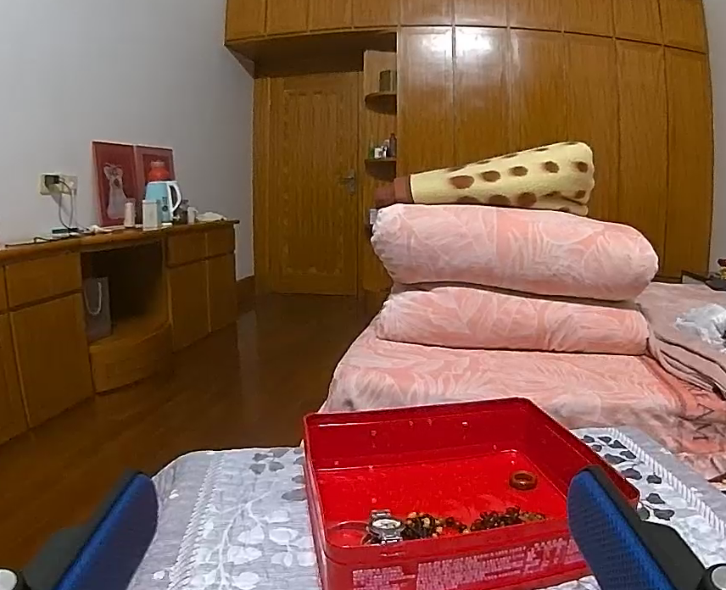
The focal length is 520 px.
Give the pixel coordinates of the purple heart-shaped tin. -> Not in this picture
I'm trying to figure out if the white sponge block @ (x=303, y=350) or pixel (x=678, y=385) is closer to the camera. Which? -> No white sponge block visible
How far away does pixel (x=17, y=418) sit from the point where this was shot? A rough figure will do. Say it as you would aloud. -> One hundred thirty-nine centimetres
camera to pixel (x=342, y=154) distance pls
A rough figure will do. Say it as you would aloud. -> Three hundred ninety-nine centimetres
